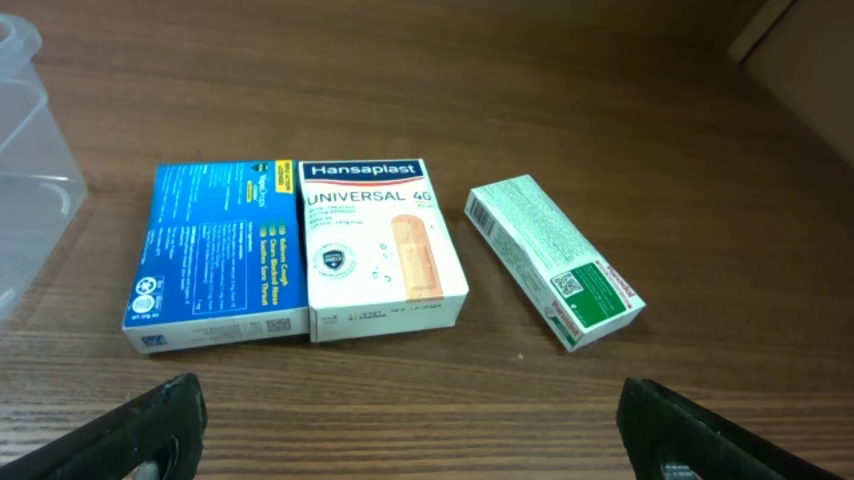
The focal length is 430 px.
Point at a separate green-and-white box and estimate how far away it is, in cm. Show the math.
Location: (554, 262)
Edges: (517, 282), (581, 232)
Apparent span = √((581 − 517)² + (282 − 232)²) = 81 px
Actual span ≈ 5.3 cm
Distance from the camera = focal length × actual span ÷ apparent span = 430 × 5.3 ÷ 81 = 28.1 cm
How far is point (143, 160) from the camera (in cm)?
29.6
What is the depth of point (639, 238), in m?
0.333
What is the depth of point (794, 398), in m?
0.261
